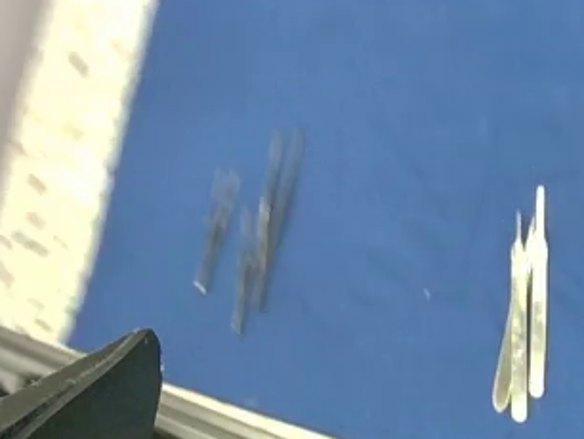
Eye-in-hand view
Question: How far would I have to move to get from the point at x=445, y=153 to the point at x=525, y=20 in a straight line, in centimetres?
Answer: 10.0

Question: How far would I have to move to get from the point at x=107, y=92 to the point at x=359, y=138 in a straight line, in centimetres?
Answer: 30.3

Question: How far would I have to move to get from the point at x=48, y=201 to the point at x=31, y=111 in a straight line, in centimetres?
Answer: 10.9

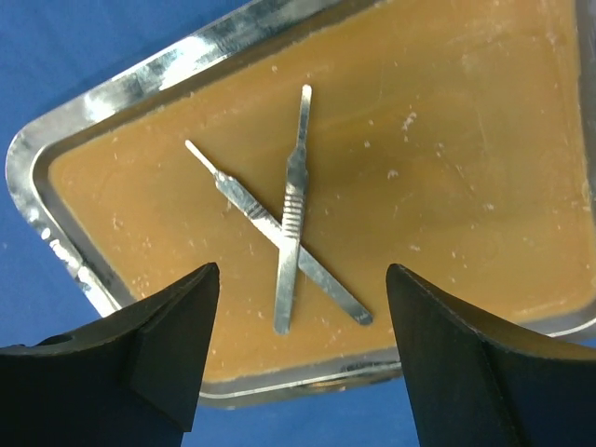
Question: How far would I have to move to get from the point at x=248, y=227 to the point at x=414, y=25 in a straight line, in centimetres?
Answer: 10.8

Question: How far would I have to move to get from the point at x=289, y=109 to the point at x=455, y=367 in a straight line, in centimetres?
Answer: 11.0

Question: How far would I have to move to get from the point at x=447, y=388 to the point at x=112, y=258 in a straight line, in centimetres?
Answer: 17.5

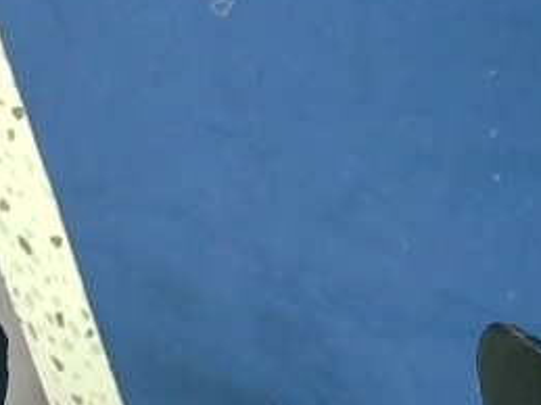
Question: How far would I have to move to get from the point at x=61, y=88 to the point at x=366, y=132 in a straight line, in centimetres?
Answer: 24.8

Question: How far would I have to move to get from the point at x=475, y=295 to the point at x=385, y=172 in a straight line, in centimetres?
Answer: 6.6

Question: How far would I have to move to get from the point at x=243, y=276 to the point at x=341, y=178 in a straight line, in centimetres?
Answer: 11.5

